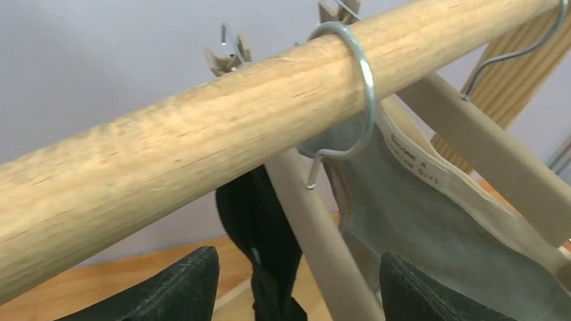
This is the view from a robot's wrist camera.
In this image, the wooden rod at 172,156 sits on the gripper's left.
